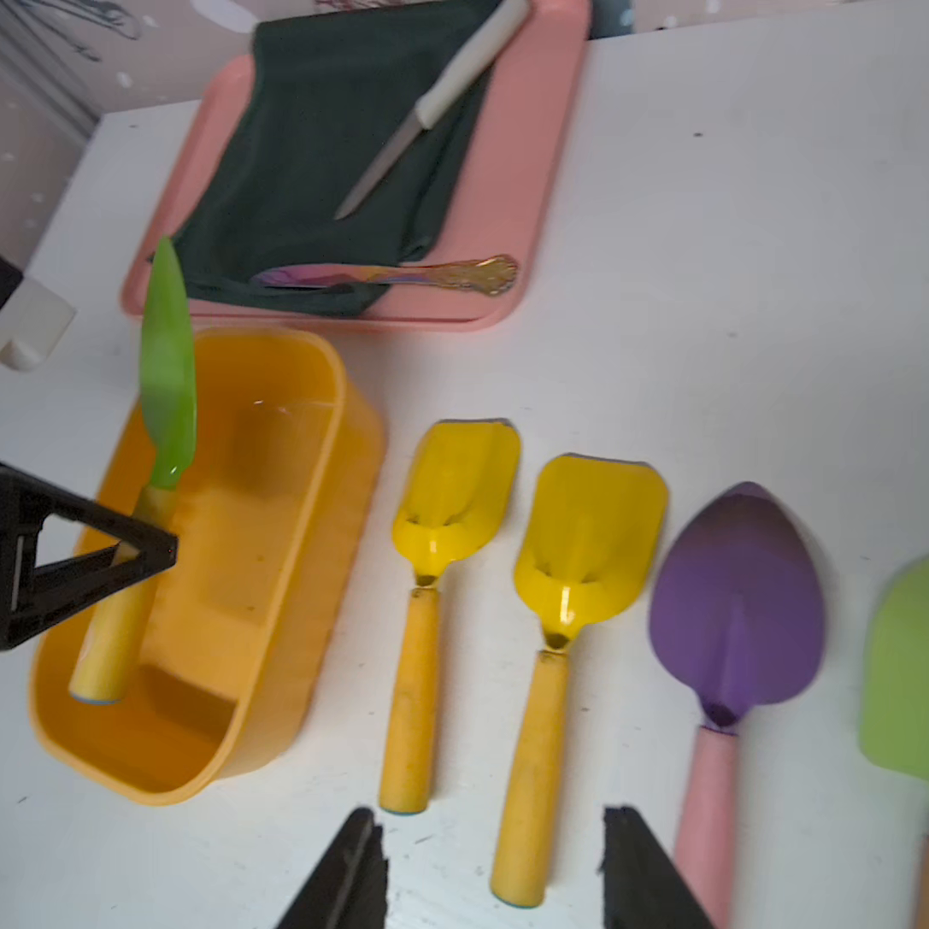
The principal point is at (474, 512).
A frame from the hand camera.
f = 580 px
Question: Tell me the x, y, z offset in centimetres from the gripper's fingertips to the green-bladed shovel, along camera axes x right, y down, z forward.
Answer: [-15.4, -11.1, 18.4]

